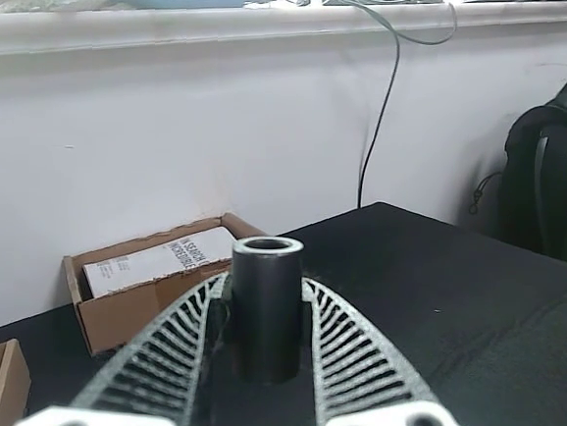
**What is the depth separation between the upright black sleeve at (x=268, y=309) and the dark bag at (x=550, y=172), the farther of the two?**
542 mm

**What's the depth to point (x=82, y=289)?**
443 mm

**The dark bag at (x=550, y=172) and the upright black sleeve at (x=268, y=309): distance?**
676 mm

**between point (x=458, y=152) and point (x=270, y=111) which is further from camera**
point (x=458, y=152)

